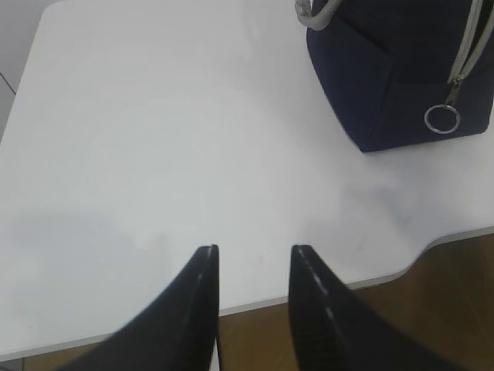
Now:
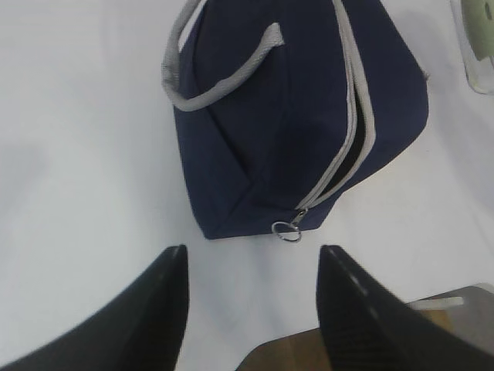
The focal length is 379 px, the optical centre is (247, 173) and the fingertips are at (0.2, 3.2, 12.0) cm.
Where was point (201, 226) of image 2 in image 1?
[355, 140]
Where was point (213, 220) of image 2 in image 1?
[365, 129]
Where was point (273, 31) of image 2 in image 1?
out of view
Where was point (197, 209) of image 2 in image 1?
[346, 125]
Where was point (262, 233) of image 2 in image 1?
[420, 140]
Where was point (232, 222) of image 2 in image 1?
[385, 119]
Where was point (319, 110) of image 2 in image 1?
out of view
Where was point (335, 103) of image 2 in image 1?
out of view
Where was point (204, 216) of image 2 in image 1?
[356, 128]
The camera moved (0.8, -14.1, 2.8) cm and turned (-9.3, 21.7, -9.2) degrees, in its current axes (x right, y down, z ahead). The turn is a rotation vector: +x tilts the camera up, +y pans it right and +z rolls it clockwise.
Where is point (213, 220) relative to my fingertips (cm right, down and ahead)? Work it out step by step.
Same point in image 1: (365, 129)
Lens distortion: small
Corrected for the turn = (365, 129) rotated by (9.3, -21.7, 9.2) degrees = (230, 76)
Disparity in y = 76 - 220 = -144 px
Pixels from centre = 76 - 173 = -97 px
Depth = (focal length * move down - pixels from centre * move ahead) / disparity = (379 * (-14.1) - (-97) * 2.8) / (-144) = (-5343.9 - (-271.6)) / (-144) = -5072.3 / (-144) = 35.2 cm
Right of the camera = (x - centre x) * depth / focal length = (213 - 247) * 35.2 / 379 = -3.2 cm
Down from the camera = (y - centre y) * depth / focal length = (220 - 173) * 35.2 / 379 = 4.4 cm
From the fingertips = (right, down, depth) - fingertips = (-3.2, 4.4, 35.2) - (0.2, 3.2, 12.0) = (-3.4, 1.2, 23.2) cm
Is that point where the fingertips would close? no
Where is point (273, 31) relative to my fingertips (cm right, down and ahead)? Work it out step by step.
Same point in image 1: out of view, so can't triangulate
Depth by eye: about 22.7 cm
Right of the camera = (x - centre x) * depth / focal length = (273 - 247) * 22.7 / 379 = 1.6 cm
Down from the camera = (y - centre y) * depth / focal length = (31 - 173) * 22.7 / 379 = -8.5 cm
From the fingertips = (right, down, depth) - fingertips = (1.6, -8.5, 22.7) - (0.2, 3.2, 12.0) = (1.4, -11.7, 10.7) cm
Is that point where the fingertips would close? no
